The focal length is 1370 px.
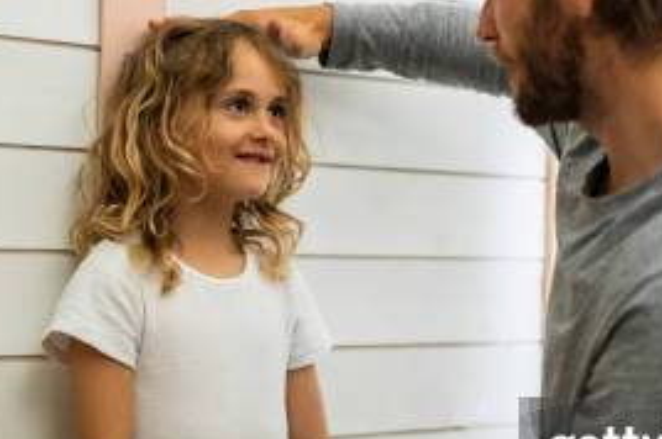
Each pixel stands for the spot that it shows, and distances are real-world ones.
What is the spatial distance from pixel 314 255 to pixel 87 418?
0.44 m

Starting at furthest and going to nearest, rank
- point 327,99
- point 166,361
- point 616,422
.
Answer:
1. point 327,99
2. point 166,361
3. point 616,422

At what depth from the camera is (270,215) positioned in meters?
1.70

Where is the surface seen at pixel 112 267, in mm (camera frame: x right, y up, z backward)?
(-240, -53, -1521)

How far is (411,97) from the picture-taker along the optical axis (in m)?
1.92

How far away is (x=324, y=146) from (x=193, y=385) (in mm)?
429

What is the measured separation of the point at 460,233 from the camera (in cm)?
198

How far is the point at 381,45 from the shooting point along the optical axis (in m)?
1.79

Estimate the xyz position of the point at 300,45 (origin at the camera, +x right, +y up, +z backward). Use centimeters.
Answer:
(-4, 21, -170)

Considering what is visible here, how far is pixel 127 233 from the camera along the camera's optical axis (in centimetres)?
155

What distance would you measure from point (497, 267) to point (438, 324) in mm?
145

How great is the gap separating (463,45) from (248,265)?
1.39ft

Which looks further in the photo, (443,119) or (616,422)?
(443,119)

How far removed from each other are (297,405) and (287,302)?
0.43ft

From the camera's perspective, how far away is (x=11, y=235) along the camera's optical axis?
156 centimetres

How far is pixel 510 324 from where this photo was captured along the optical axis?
2.04 m

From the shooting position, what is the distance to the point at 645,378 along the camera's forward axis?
44.3 inches

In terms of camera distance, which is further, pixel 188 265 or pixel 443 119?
pixel 443 119

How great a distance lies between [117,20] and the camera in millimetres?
1629

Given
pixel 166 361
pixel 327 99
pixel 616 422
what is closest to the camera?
pixel 616 422

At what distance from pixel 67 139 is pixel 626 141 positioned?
668mm

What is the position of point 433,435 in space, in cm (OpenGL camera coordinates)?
(15, -31, -194)

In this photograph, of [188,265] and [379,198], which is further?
[379,198]
